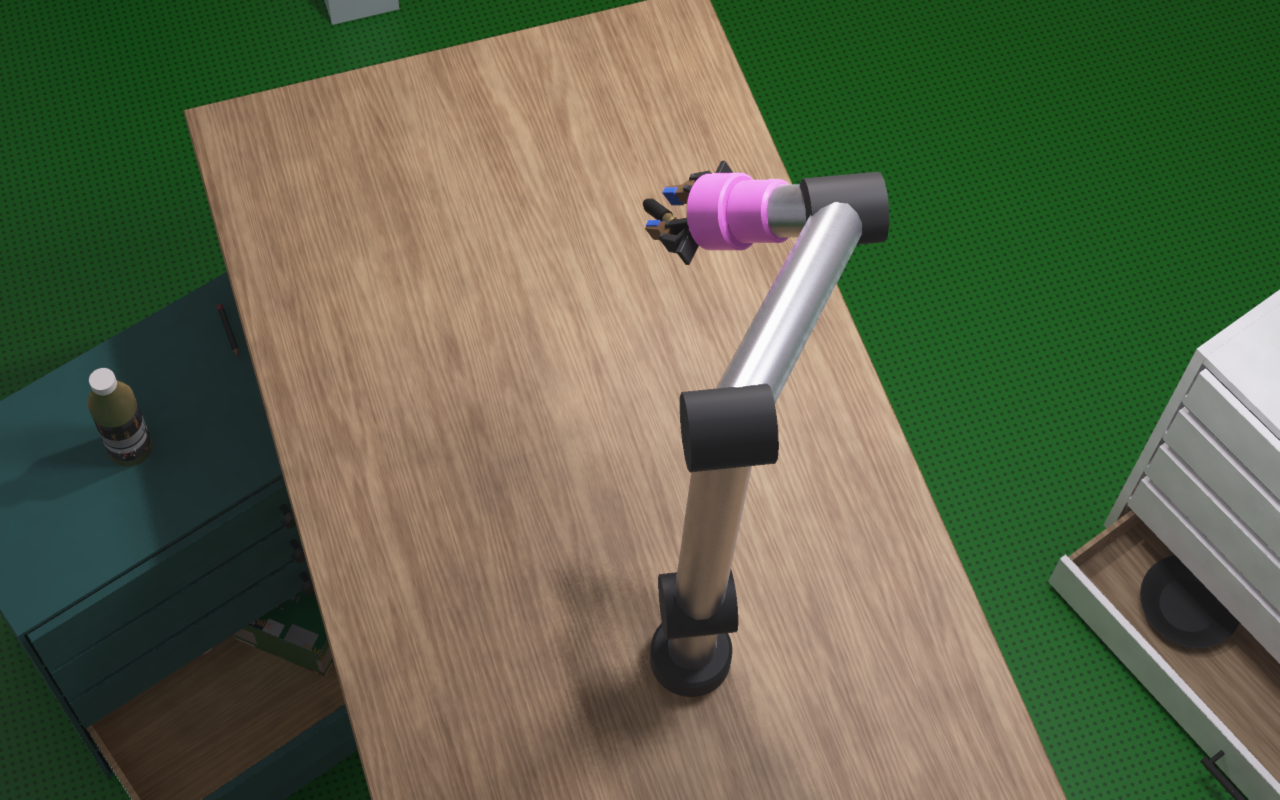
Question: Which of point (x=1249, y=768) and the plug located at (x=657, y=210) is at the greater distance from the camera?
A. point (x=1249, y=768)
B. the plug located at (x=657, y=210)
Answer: A.

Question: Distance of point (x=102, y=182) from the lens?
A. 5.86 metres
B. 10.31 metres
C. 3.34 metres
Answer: C.

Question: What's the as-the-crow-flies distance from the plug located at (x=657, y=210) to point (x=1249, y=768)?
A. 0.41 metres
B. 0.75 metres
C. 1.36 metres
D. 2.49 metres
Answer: C.

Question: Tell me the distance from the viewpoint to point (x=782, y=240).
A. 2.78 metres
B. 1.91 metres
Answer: B.

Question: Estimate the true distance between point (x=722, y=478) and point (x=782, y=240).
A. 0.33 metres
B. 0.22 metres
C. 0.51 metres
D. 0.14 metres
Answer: A.

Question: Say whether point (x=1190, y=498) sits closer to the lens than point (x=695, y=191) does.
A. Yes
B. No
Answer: B.

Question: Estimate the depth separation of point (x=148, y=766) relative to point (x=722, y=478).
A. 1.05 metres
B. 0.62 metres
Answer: A.

